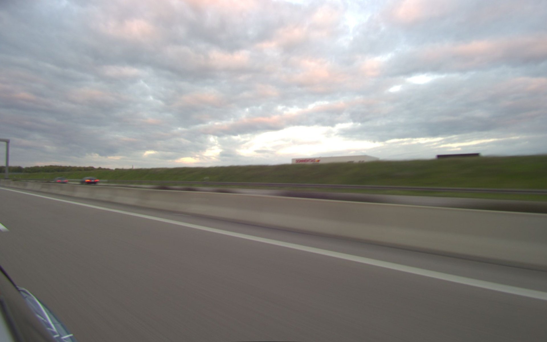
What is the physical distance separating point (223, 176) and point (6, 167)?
38019mm

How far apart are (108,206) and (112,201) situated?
5.40 feet

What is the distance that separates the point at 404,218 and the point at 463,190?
60.4ft

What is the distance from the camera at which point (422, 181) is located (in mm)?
26958

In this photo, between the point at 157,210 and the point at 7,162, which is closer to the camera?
the point at 157,210

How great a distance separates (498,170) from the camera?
2416cm

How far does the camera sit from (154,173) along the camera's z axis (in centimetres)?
6284

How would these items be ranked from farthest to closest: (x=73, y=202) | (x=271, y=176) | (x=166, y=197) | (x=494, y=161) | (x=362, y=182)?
(x=271, y=176) > (x=362, y=182) > (x=494, y=161) > (x=73, y=202) > (x=166, y=197)

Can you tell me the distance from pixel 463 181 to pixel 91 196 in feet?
95.0

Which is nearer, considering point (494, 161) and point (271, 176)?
point (494, 161)

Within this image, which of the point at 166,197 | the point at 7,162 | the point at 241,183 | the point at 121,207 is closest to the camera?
the point at 166,197

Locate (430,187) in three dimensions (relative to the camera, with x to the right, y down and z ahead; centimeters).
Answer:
(1461, 149, 2570)

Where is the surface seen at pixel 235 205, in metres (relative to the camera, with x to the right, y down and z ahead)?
(-1.06, 1.09, 8.97)

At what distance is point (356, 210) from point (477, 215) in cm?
218

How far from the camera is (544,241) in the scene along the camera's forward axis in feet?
14.2

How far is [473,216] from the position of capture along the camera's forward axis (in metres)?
4.95

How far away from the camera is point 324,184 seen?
27288 mm

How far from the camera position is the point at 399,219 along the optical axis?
573cm

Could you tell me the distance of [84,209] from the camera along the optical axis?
41.3 ft

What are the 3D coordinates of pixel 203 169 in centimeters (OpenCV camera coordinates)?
(-1269, -18, 5465)

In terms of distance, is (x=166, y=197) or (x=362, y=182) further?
(x=362, y=182)

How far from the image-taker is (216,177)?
4788cm

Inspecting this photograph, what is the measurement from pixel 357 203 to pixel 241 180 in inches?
1459
